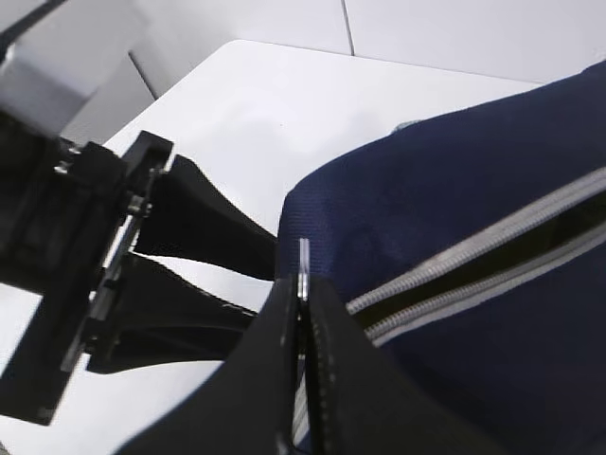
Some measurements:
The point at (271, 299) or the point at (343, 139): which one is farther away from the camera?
point at (343, 139)
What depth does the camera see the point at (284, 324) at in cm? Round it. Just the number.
9
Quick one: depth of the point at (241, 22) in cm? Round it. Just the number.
81
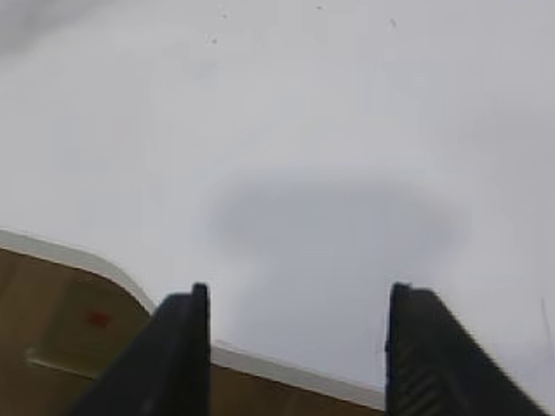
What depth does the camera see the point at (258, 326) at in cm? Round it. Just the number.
35
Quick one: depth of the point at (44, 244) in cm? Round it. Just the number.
37
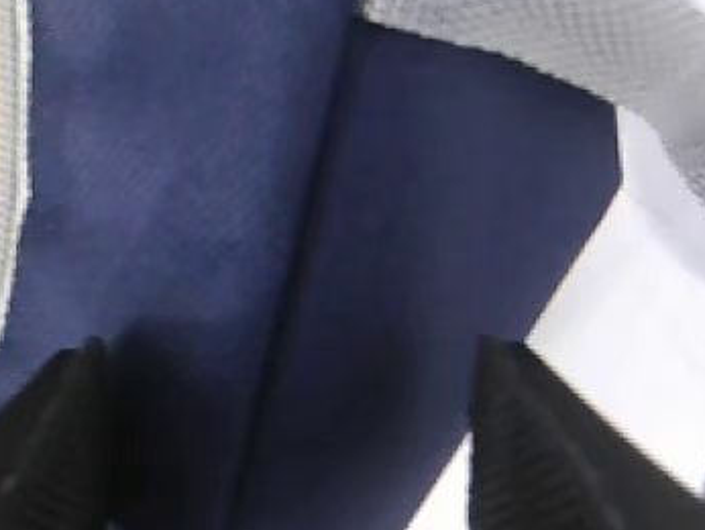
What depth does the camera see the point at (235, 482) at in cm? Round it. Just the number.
11
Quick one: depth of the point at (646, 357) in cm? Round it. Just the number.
25
